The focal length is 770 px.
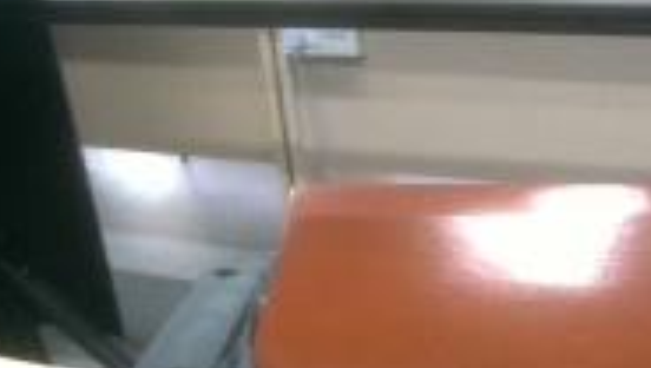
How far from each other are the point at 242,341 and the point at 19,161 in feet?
4.781

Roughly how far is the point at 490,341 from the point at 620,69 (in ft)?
4.745

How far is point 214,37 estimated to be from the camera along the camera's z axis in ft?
5.605

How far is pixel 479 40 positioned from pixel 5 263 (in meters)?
1.000

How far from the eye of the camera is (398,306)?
8.4cm

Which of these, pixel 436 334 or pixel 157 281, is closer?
pixel 436 334

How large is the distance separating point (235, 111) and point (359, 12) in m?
0.720

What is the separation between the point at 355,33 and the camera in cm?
157.2

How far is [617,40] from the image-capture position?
1.386m

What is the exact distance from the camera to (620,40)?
1.384 m

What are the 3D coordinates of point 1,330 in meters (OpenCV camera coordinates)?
(-0.625, 0.289, 1.552)

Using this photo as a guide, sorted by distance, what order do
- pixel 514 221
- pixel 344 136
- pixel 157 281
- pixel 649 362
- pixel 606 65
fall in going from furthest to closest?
1. pixel 157 281
2. pixel 344 136
3. pixel 606 65
4. pixel 514 221
5. pixel 649 362

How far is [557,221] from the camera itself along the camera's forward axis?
0.100 meters

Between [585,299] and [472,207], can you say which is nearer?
[585,299]

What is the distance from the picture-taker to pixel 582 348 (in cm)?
7.5

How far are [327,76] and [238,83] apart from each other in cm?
21.2

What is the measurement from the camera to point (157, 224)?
7.551 feet

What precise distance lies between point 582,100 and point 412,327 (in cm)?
147.0

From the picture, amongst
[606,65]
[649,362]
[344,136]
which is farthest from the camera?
[344,136]

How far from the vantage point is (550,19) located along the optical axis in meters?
0.980

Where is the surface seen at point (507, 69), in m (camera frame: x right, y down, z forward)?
(0.355, -0.221, 1.486)

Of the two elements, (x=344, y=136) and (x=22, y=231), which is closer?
(x=22, y=231)

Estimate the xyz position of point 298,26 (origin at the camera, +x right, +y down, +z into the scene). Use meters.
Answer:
(-0.034, -0.223, 1.139)
